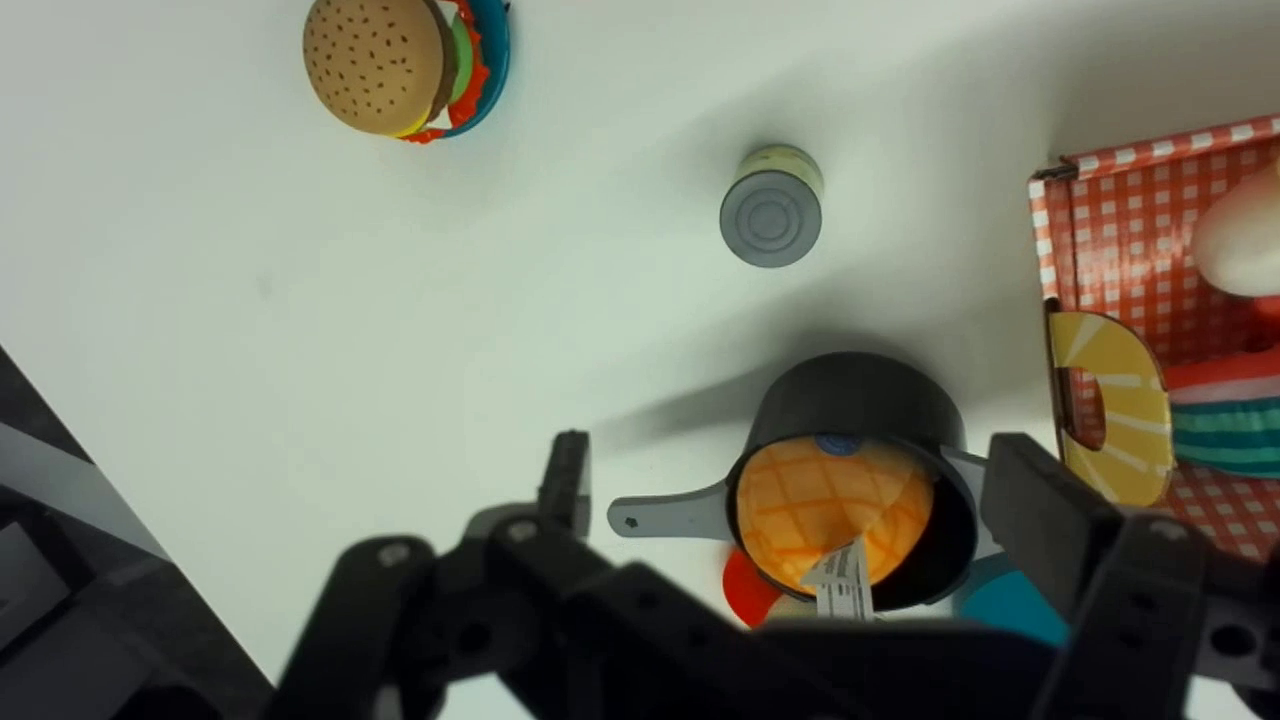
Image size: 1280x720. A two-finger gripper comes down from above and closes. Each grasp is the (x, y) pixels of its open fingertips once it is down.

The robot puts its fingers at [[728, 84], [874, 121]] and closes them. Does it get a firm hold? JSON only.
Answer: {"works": false, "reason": "misses"}

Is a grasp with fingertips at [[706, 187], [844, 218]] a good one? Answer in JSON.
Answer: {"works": true}

